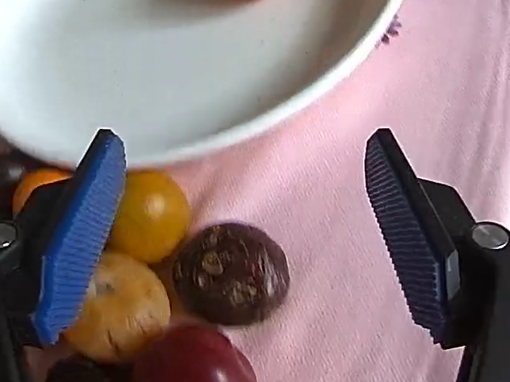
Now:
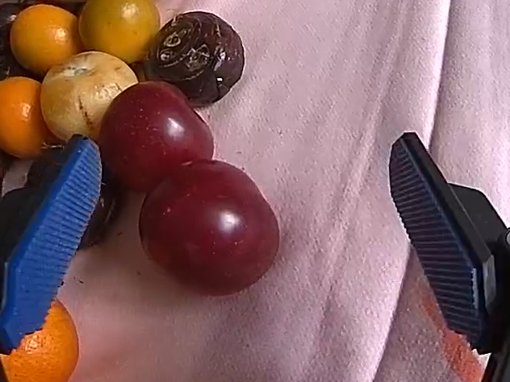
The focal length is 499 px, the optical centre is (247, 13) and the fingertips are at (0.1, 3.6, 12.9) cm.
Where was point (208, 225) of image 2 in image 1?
out of view
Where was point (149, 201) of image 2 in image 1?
out of view
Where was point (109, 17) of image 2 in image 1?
[133, 215]
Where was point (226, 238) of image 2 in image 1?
out of view
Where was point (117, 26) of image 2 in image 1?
[143, 228]
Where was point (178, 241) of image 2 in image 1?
out of view
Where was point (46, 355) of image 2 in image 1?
out of view
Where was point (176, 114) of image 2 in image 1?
[222, 365]
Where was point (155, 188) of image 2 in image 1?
out of view
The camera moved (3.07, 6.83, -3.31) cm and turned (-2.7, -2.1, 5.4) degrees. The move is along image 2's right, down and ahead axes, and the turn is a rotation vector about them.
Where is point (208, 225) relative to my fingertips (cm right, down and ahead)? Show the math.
In image 1: out of view, so can't triangulate
Depth by eye ≈ 12.2 cm
Right of the camera ≈ -1.0 cm
Down from the camera ≈ 5.5 cm
Offset = (right, down, depth) - fingertips = (-1.0, 5.5, 12.2) - (0.1, 3.6, 12.9) = (-1.1, 1.9, -0.7) cm
Would closing now pinch that exact spot? maybe
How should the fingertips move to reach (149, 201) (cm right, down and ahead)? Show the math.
In image 1: out of view, so can't triangulate
Depth by eye ≈ 13.5 cm
Right of the camera ≈ -2.8 cm
Down from the camera ≈ 5.4 cm
Offset = (right, down, depth) - fingertips = (-2.8, 5.4, 13.5) - (0.1, 3.6, 12.9) = (-2.9, 1.8, 0.6) cm
Would closing now pinch that exact spot? no
